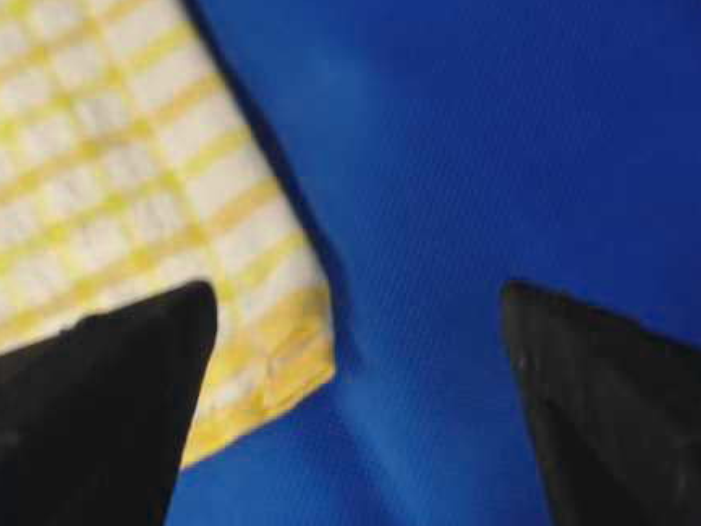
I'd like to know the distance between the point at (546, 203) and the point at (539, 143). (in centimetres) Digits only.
1.4
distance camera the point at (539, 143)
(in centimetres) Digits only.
23.7
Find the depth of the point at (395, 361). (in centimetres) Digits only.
22.6
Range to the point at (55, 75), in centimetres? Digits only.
24.2
